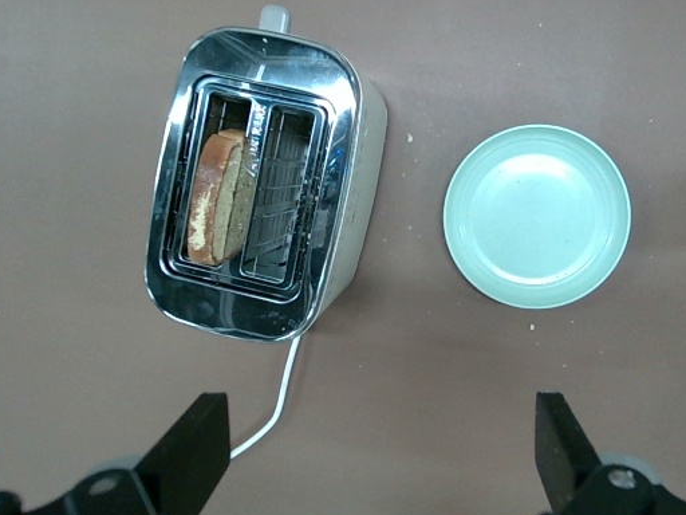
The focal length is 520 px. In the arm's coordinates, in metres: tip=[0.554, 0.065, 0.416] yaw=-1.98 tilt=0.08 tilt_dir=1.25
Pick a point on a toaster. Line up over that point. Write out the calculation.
Toaster: pixel (259, 201)
Spot straight below the gripper: (439, 225)
Offset right in the picture ≈ -0.143 m
Offset up in the picture ≈ 0.044 m
Picture right, in the arm's axes = (cos(yaw), sin(yaw)) = (cos(-1.98), sin(-1.98)) = (-0.398, -0.917)
Picture up, in the arm's axes = (-sin(yaw), cos(yaw)) = (0.917, -0.398)
Move = offset right * picture right + offset up * picture up = -0.143 * (-0.398, -0.917) + 0.044 * (0.917, -0.398) = (0.097, 0.114) m
New position = tip + move = (0.554, 0.065) + (0.097, 0.114) = (0.651, 0.179) m
Length of the move = sqrt(0.097^2 + 0.114^2) = 0.150 m
Already lined up (within 0.02 m)? 0.150 >= 0.02, so no
